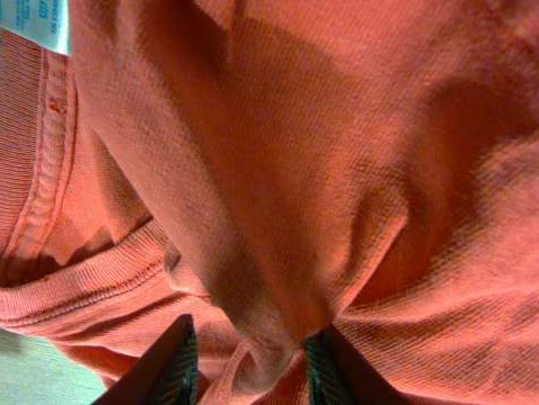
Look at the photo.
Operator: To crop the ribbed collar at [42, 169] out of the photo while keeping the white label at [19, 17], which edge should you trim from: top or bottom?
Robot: bottom
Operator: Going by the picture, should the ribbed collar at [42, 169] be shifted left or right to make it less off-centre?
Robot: right
